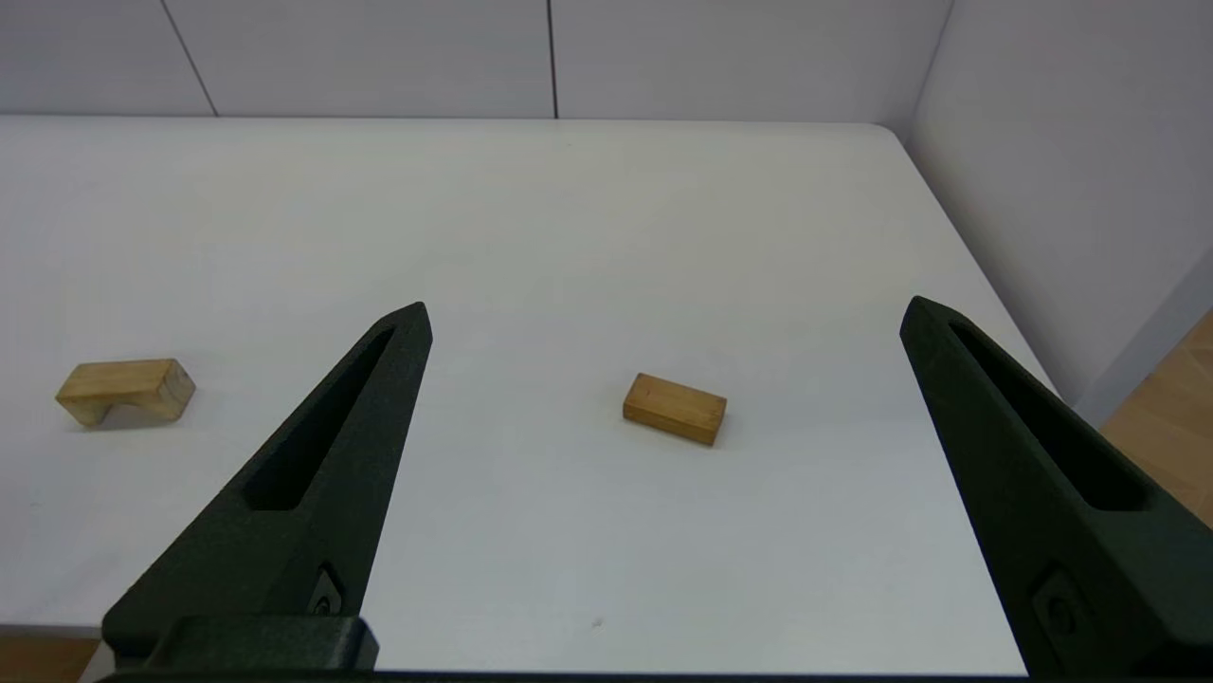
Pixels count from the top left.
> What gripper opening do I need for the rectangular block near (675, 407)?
Approximately 3.0 cm
